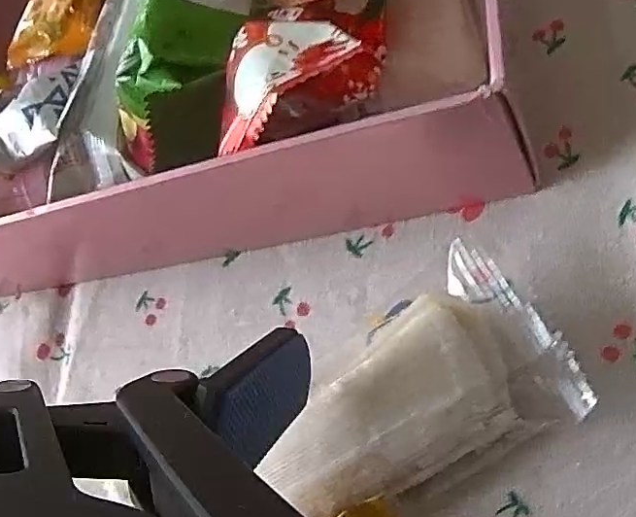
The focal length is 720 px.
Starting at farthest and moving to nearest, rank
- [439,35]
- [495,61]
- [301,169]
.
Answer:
[439,35], [301,169], [495,61]

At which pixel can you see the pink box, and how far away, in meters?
(230, 223), 0.199 meters

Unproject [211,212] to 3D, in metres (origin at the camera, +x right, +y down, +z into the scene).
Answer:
(-0.029, -0.012, 0.193)

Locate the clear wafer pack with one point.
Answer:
(424, 407)

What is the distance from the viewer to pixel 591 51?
188mm

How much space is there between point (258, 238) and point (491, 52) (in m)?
0.09

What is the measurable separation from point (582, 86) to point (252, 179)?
0.303 ft

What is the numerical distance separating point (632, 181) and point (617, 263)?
0.90 inches

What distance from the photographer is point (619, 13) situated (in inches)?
7.40

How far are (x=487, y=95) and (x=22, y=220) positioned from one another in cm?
13.9

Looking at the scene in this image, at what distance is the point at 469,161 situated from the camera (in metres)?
0.17

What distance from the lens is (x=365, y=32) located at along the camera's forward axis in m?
0.19

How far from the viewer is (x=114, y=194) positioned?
0.19 meters

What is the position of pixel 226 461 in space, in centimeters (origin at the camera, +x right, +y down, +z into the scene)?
(-1.1, 2.2, 7.9)

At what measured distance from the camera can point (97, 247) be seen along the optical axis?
0.709 feet

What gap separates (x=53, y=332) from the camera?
0.24 metres

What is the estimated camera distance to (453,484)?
16.1 centimetres

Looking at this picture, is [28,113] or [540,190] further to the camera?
[28,113]

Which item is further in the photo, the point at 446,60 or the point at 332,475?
the point at 446,60
